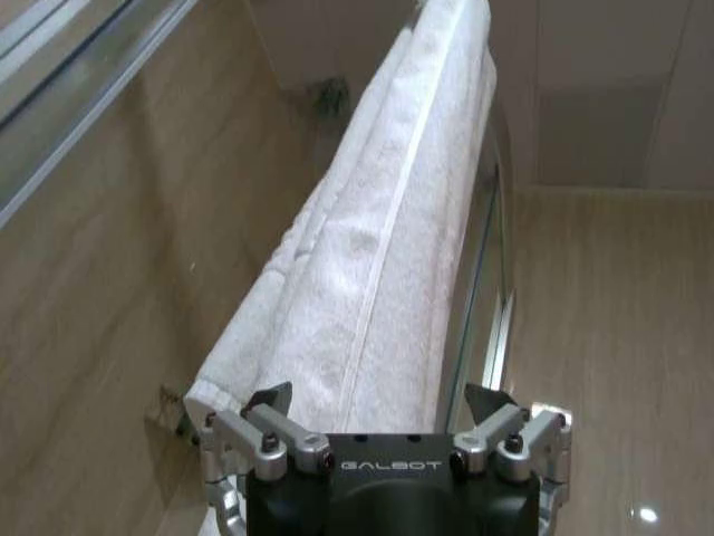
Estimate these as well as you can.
Please tell me the depth of the spot at pixel (544, 223) as seen from the camera. Tell me briefly.

Looks like 46.2 in.

Which is closer: the spot at pixel (402, 370), the spot at pixel (225, 504)? Tell me briefly.

the spot at pixel (225, 504)

Of the spot at pixel (517, 516) and the spot at pixel (95, 382), which is a longer way from the camera? Tell me briefly.

the spot at pixel (95, 382)

Range to the spot at pixel (183, 438)? Tell me briefly.

43.7 in from the camera.

I'd like the distance from the camera to the spot at pixel (63, 89). Tell me briefly.

Its depth is about 17.8 in.

dist the spot at pixel (95, 382) to the spot at pixel (63, 89)? Tell me briefly.

I'd say 25.1 in.

Checking: how far is the spot at pixel (402, 370) from the spot at pixel (225, 504)? Tell me briefly.

Somewhere around 6.4 in.

Say how far the spot at pixel (183, 438) is from the spot at pixel (544, 223). Tell me briefly.

They're about 48.7 in apart.

